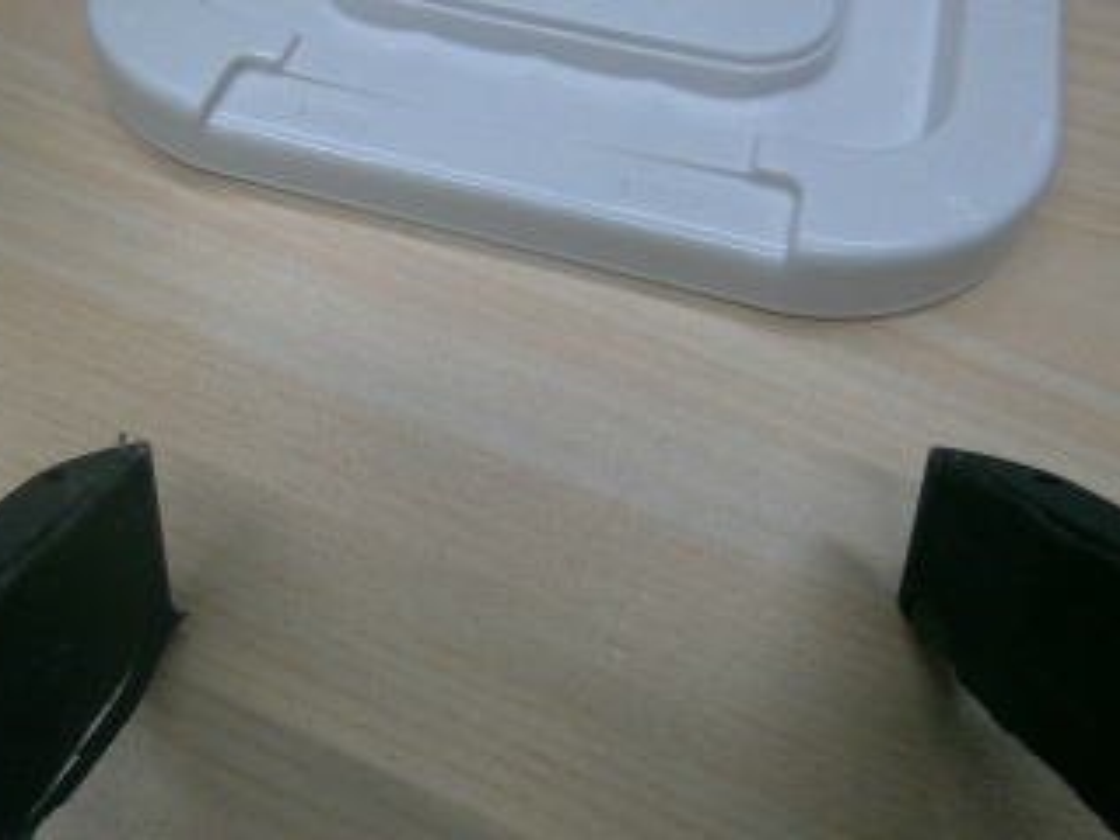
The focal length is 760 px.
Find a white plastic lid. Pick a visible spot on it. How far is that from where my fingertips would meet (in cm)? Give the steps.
Where the fingertips would meet: at (524, 463), depth ~ 11.2 cm
White plastic lid: at (782, 155), depth ~ 11.5 cm
Forward = object depth - fingertip depth = 11.5 - 11.2 = 0.3 cm
Right of the fingertips ~ 3.9 cm
Down from the fingertips ~ -4.7 cm
Total distance = sqrt(forward**2 + right**2 + down**2) = sqrt(0.3**2 + 3.9**2 + (-4.7)**2) = 6.1 cm
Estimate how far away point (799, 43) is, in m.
0.128
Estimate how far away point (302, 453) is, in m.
0.107
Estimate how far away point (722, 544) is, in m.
0.100
